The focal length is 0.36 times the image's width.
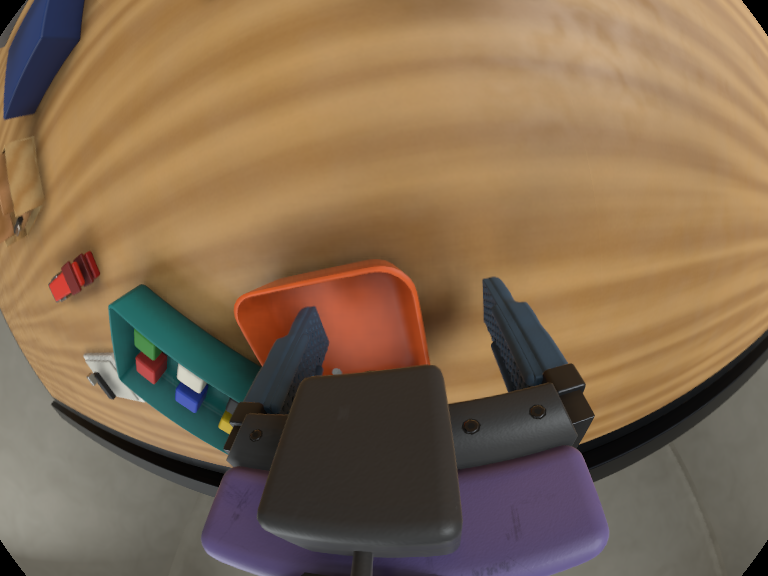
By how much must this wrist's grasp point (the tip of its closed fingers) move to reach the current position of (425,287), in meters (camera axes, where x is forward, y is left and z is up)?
(0.017, -0.017, 0.015)

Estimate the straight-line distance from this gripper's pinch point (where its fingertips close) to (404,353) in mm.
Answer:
52

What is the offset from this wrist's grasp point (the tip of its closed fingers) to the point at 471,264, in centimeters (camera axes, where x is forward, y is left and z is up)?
(0.8, -4.5, 2.9)

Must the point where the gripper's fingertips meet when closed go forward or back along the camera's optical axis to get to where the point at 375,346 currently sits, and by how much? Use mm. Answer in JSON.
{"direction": "forward", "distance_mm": 38}

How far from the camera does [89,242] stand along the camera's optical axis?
16.7 centimetres

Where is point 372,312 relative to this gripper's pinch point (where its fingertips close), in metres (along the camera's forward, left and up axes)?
(0.024, 0.017, -0.002)

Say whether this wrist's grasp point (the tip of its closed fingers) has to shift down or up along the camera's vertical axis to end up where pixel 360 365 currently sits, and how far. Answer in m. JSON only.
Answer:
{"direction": "down", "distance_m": 0.045}

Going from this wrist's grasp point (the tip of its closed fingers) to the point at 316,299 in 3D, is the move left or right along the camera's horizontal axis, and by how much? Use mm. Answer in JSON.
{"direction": "left", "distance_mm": 54}

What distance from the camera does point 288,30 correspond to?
0.332 feet

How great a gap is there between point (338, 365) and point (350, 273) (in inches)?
3.97

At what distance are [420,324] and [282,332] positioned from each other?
0.103 m

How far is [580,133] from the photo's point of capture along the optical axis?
120mm

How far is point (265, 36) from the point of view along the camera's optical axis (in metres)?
0.102

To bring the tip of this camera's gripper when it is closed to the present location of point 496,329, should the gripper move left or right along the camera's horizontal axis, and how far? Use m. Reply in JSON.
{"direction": "right", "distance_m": 0.044}

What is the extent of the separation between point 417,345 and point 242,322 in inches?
4.37

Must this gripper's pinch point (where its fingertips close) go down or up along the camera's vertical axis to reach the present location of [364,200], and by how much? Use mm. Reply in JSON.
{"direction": "up", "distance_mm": 64}

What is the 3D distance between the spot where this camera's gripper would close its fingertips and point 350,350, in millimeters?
62

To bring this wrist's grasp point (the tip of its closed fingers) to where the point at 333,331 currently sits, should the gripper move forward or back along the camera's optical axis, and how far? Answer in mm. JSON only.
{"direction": "forward", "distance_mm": 33}

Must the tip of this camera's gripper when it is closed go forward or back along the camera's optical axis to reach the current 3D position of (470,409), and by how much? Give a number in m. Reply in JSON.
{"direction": "back", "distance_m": 0.093}

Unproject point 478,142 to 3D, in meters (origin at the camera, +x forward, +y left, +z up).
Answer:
(0.131, -0.052, 0.079)
